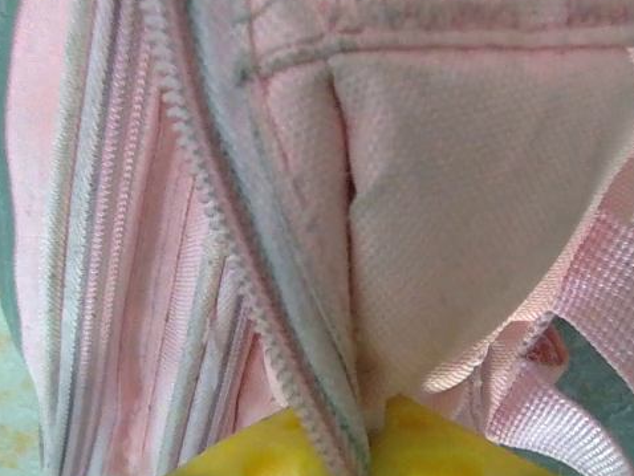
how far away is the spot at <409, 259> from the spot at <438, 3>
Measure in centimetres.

I get 4.1 centimetres.

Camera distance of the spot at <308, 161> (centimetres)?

It's about 8.2 centimetres away.

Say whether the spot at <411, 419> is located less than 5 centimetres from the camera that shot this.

No.

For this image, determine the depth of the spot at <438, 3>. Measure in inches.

It's about 3.1 inches away.

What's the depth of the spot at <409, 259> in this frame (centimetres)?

Estimated at 8.8 centimetres.

